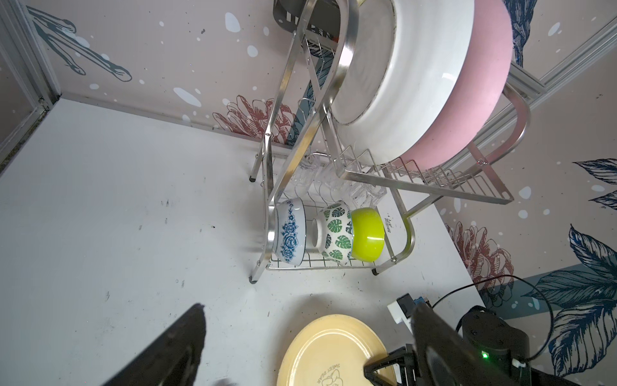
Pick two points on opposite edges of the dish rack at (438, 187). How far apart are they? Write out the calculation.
Actual size ≈ 41.0 cm
Edge pixels: (265, 129), (505, 204)
Apparent size = sqrt((505 - 265)^2 + (204 - 129)^2) = 251 px
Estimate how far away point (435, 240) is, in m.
0.728
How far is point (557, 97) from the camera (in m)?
0.616
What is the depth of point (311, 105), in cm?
62.3
